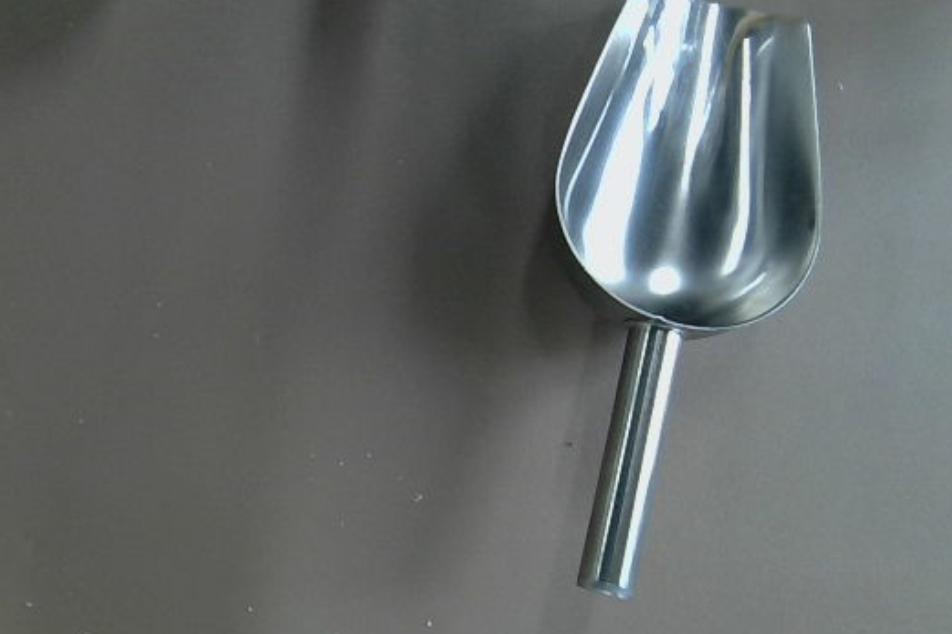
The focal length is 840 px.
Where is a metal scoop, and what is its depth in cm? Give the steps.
Location: (687, 178)
Endpoints: (589, 289), (805, 276)
Size in the image = √((805 - 589)² + (289 - 276)²) = 216 px
True size ≈ 7.8 cm
Depth = focal length · true size / size in the image = 840 · 7.8 / 216 = 30.3 cm
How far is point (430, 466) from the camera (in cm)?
33.4
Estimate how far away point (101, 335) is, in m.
0.33
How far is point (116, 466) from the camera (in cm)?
32.8
